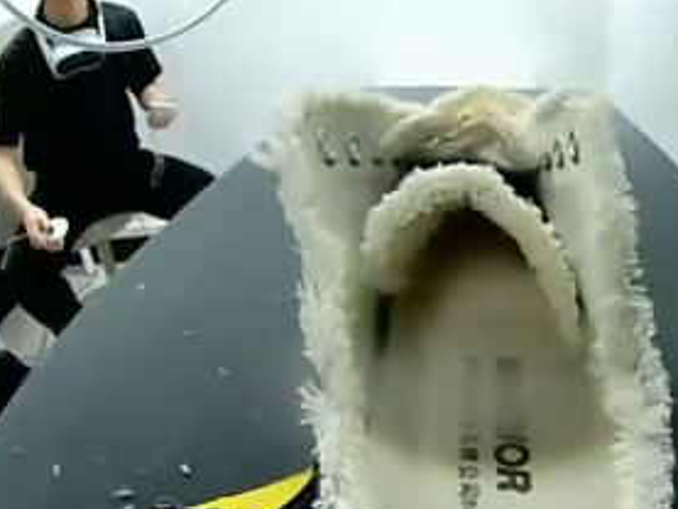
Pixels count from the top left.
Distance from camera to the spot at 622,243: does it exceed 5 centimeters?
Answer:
Yep
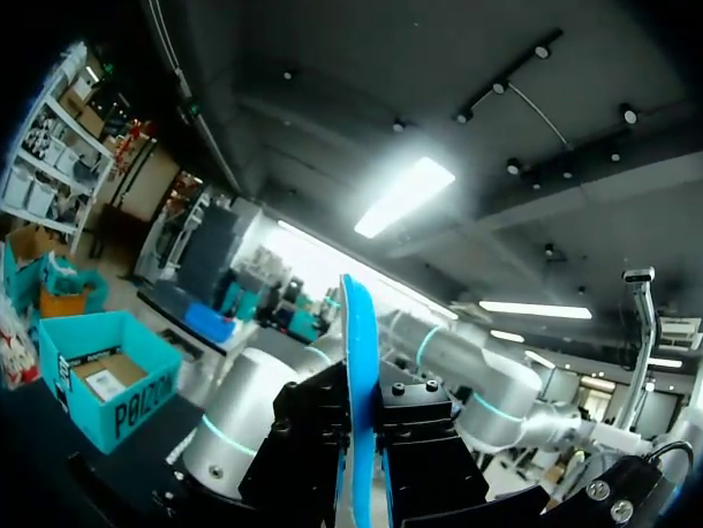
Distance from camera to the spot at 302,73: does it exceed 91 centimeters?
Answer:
Yep
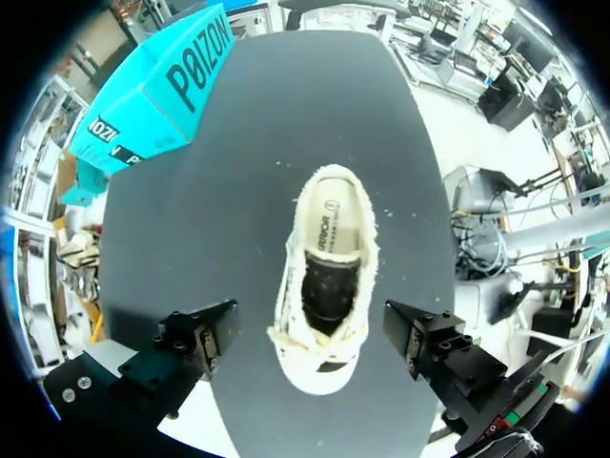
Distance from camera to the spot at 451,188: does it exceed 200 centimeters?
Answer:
Nope
